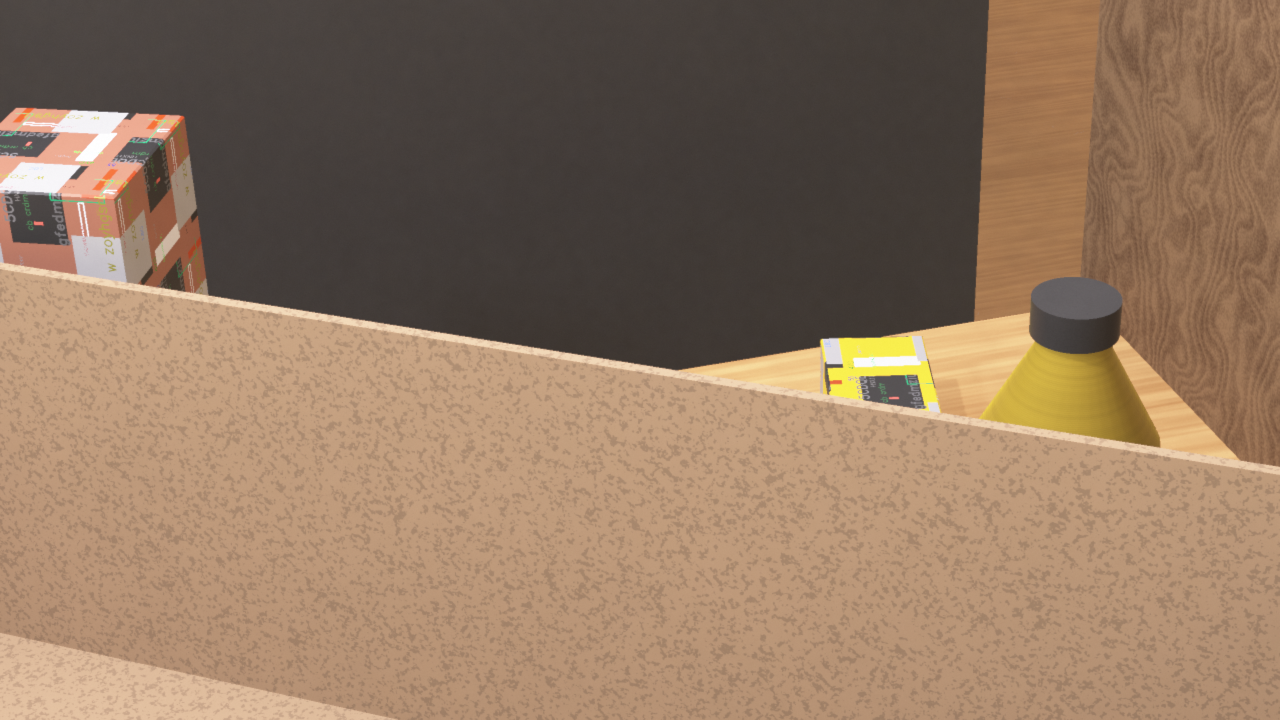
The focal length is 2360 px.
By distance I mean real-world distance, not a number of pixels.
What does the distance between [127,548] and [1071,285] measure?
1.191 ft

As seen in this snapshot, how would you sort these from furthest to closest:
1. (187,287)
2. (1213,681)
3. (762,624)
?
(187,287), (762,624), (1213,681)

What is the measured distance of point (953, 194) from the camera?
1.316 m

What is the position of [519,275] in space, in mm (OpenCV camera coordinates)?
(-65, -45, 1266)

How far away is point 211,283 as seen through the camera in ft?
4.001

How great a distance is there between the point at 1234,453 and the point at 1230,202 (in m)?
0.112

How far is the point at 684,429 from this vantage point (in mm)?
767

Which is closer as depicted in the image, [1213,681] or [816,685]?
[1213,681]

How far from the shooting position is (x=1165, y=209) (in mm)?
1053

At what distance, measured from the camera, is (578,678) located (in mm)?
835

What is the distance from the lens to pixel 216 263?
3.986 ft

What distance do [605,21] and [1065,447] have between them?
1.804ft

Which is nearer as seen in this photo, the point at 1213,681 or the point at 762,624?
the point at 1213,681

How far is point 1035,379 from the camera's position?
0.786 metres

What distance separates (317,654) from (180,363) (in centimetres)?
12.4

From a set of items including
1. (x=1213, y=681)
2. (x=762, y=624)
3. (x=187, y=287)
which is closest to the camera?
(x=1213, y=681)

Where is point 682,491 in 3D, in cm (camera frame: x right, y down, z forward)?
(1.4, 4.3, 77.9)

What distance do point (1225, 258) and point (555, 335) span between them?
41.2cm

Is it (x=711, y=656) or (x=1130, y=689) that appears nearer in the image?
(x=1130, y=689)

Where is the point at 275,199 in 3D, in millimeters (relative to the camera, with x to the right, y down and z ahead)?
(-187, -82, 1207)

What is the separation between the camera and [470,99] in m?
1.210

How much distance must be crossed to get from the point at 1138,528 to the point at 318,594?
30.5 cm

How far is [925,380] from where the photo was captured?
1017 mm
